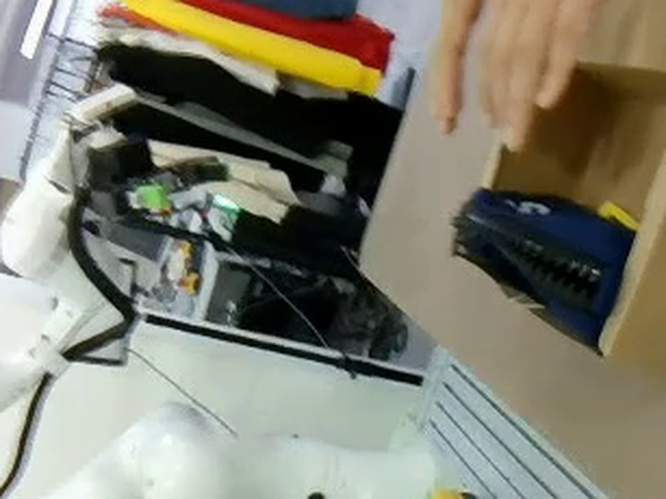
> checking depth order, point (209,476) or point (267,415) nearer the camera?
point (209,476)
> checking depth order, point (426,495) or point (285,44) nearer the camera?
point (426,495)
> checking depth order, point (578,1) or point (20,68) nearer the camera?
point (578,1)
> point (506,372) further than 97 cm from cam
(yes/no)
no
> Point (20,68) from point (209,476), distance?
approx. 648.8 cm
